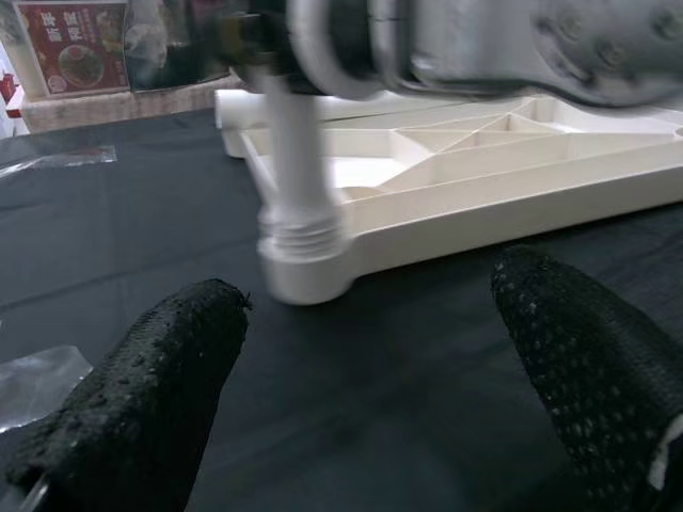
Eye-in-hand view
- Assess if the point at (449, 451) is at a larger distance from the camera than the point at (615, 492).
- Yep.
- Find the distance between the point at (318, 47) and the camera. Reply in plain English.
- The camera is separated from the point at (318, 47) by 5.9 inches.
- please estimate depth for the point at (70, 158)
Reply in plain English.
- By my estimate, the point at (70, 158) is 22.4 inches from the camera.
